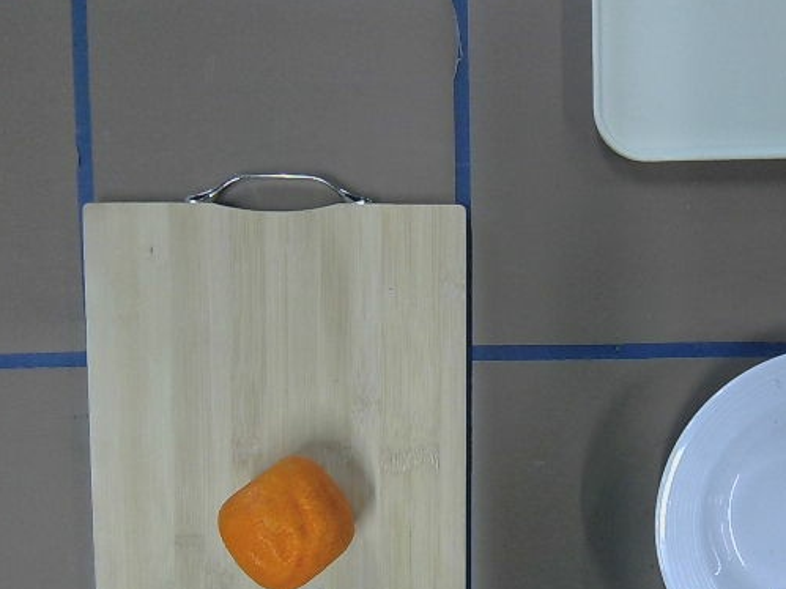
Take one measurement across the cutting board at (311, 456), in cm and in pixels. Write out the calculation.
Physical size ~ 24.3 cm
Endpoints: (92, 456), (465, 456)
Apparent size = 465 - 92 = 373 px
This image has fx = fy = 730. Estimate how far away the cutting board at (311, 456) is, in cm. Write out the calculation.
Depth = focal length * physical size / apparent size = 730 * 24.3 / 373 = 47.6 cm
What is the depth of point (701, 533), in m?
0.47
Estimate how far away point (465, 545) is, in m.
0.48
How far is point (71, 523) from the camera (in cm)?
48.5
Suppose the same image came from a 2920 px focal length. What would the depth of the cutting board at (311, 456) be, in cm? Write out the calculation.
Depth = focal length * physical size / apparent size = 2920 * 24.3 / 373 = 190.2 cm
